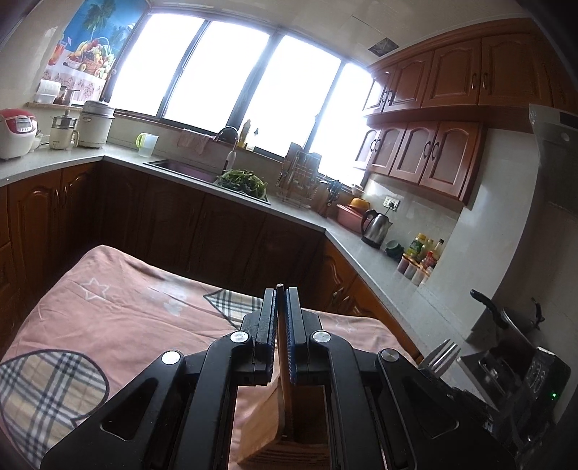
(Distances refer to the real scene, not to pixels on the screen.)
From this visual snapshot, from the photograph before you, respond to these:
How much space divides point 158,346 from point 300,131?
74.57 inches

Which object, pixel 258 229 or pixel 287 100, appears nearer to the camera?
pixel 258 229

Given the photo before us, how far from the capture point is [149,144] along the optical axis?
1261mm

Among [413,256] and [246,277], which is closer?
[413,256]

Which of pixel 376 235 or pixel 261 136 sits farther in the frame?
pixel 261 136

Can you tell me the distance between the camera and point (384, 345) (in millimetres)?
483

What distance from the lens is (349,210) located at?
1.598m

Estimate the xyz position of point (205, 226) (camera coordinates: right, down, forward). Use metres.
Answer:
(-0.407, -0.063, 1.203)

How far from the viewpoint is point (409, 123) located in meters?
1.130

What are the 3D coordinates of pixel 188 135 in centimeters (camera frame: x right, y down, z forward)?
(-67.4, -76.5, 146.3)

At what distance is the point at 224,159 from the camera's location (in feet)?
5.111

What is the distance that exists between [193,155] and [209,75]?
0.779 meters

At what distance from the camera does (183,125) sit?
1586 mm

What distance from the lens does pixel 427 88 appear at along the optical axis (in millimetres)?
830

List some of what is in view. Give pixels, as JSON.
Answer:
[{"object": "wooden chopstick", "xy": [284, 365]}, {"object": "pan", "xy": [509, 324]}, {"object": "wooden utensil holder", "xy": [275, 434]}]

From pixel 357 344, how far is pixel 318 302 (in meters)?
0.642

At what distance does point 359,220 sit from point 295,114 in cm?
105.9

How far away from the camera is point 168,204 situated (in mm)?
1121
